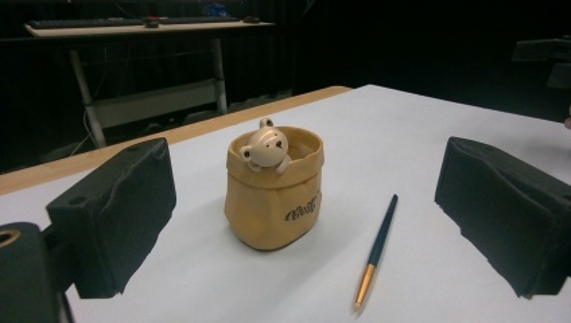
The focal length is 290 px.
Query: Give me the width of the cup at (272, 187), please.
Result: 8 cm
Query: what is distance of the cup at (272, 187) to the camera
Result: 21 cm
